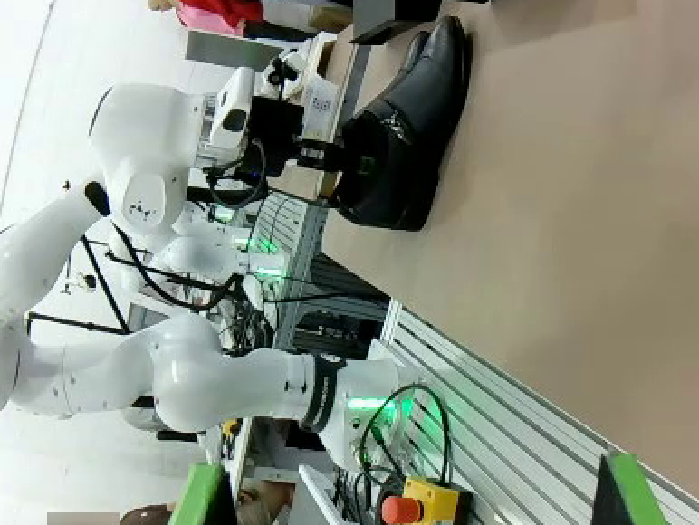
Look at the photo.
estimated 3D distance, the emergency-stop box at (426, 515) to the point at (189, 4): 168 in
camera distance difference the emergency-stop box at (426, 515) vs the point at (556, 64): 8 in
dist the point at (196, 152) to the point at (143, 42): 175 in
